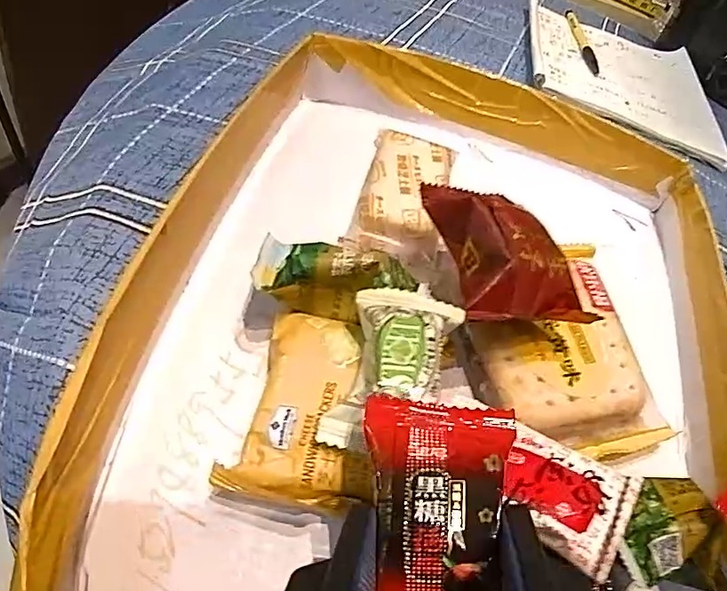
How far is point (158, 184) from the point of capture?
24.8cm

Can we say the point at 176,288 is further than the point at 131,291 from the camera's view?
Yes

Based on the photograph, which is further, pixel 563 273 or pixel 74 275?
pixel 74 275

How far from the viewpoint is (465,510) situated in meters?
0.109

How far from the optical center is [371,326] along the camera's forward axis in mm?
163

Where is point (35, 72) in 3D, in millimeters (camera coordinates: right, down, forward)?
(-752, -534, 1012)

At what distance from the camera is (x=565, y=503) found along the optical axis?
149 mm

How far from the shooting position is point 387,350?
151 millimetres

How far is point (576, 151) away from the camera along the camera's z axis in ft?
0.950

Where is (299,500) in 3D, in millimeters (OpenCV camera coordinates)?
(-19, 59, 150)

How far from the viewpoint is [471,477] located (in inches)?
4.45

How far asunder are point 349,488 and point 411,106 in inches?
8.71

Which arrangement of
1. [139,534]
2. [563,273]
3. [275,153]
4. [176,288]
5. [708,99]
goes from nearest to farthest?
[139,534]
[563,273]
[176,288]
[275,153]
[708,99]

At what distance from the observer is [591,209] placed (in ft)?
0.932

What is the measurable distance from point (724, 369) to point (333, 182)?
19.7 centimetres

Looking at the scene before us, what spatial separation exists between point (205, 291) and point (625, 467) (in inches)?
7.13

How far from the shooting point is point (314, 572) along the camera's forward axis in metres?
0.090

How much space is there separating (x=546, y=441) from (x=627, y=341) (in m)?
0.072

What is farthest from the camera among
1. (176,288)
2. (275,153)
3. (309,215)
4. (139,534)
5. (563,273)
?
(275,153)

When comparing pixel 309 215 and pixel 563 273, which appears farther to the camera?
pixel 309 215

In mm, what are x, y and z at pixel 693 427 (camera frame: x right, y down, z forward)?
(143, 54, 202)

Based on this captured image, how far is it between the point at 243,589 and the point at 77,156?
26.1 centimetres

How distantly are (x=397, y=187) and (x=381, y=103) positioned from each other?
75mm
